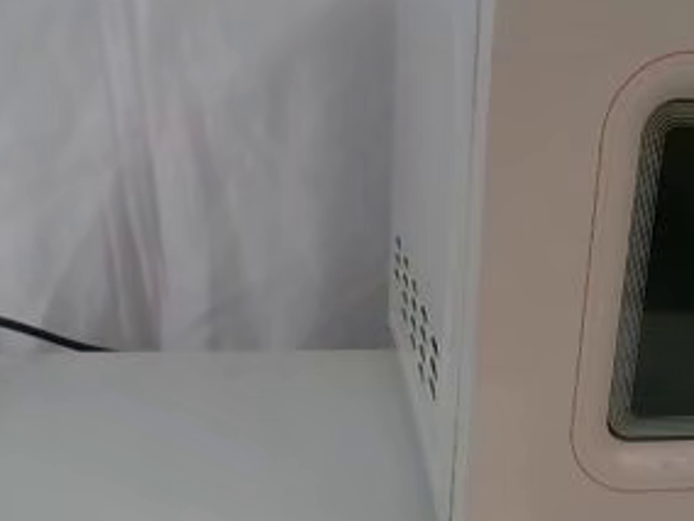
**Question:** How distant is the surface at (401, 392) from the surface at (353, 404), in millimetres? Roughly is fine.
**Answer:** around 33mm

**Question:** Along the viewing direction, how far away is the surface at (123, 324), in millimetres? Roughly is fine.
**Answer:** around 705mm

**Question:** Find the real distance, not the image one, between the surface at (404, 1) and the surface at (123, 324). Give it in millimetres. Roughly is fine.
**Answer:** around 302mm

